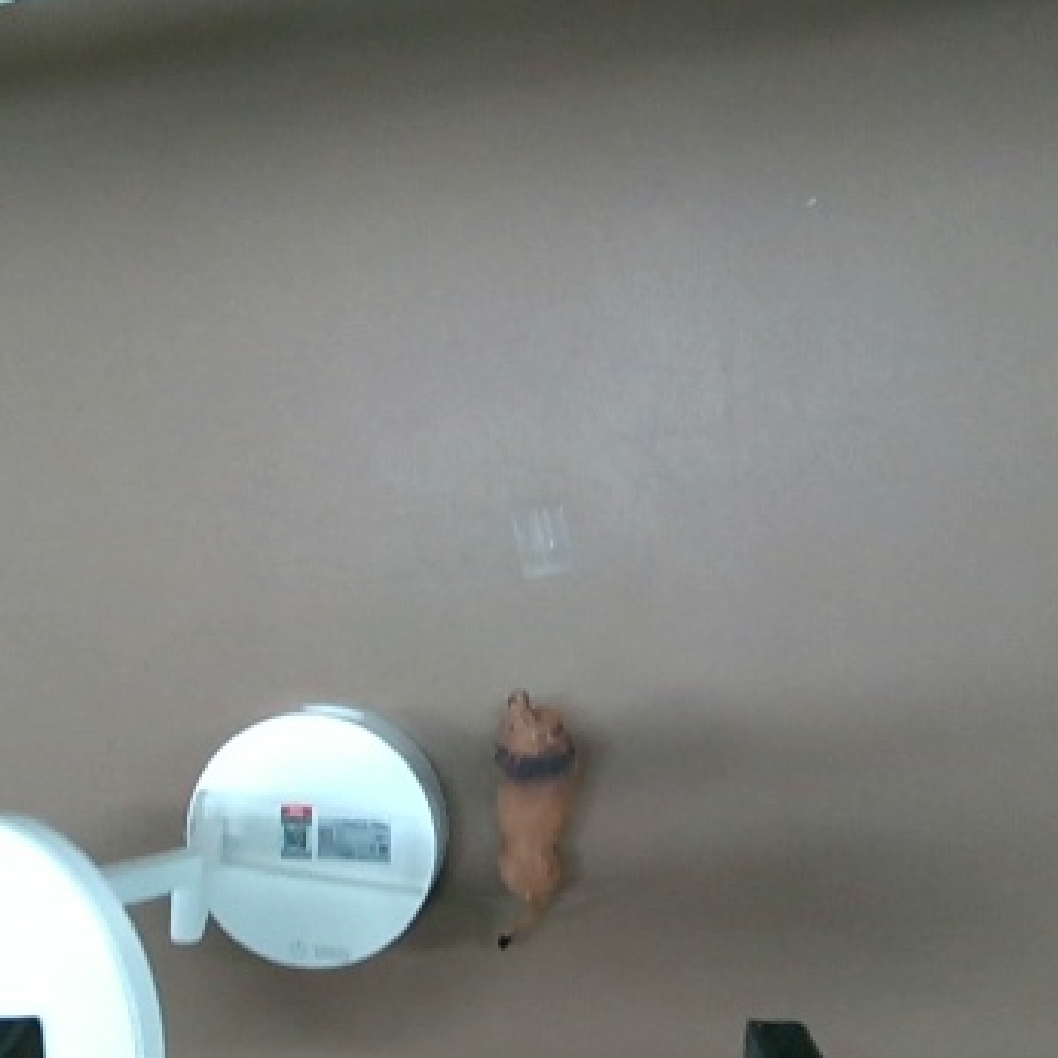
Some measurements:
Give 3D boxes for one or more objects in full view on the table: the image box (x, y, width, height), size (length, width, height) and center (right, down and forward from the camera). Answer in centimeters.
- brown toy dog: [495, 691, 83, 257]; [11.0, 3.2, 7.3]; [0.4, 12.5, 51.5] cm

